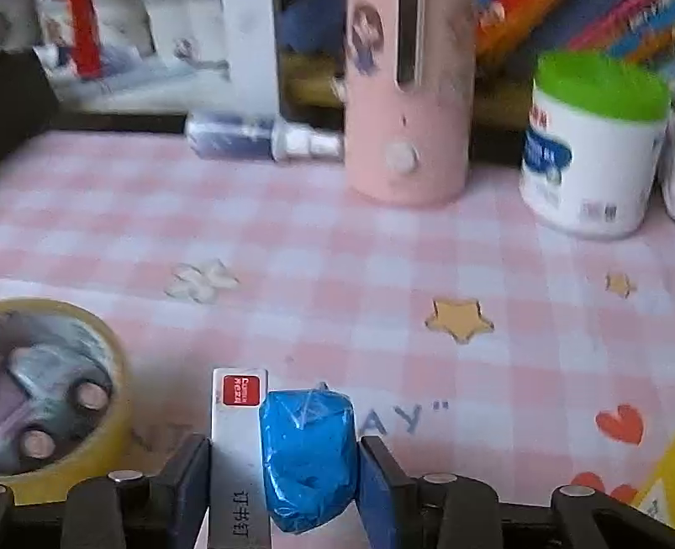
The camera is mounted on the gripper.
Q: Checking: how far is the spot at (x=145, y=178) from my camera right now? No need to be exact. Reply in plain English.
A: Close to 450 millimeters.
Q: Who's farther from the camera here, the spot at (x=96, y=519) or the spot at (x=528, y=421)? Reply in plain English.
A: The spot at (x=528, y=421) is more distant.
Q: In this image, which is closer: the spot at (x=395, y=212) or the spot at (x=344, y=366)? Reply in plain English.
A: Closer: the spot at (x=344, y=366)
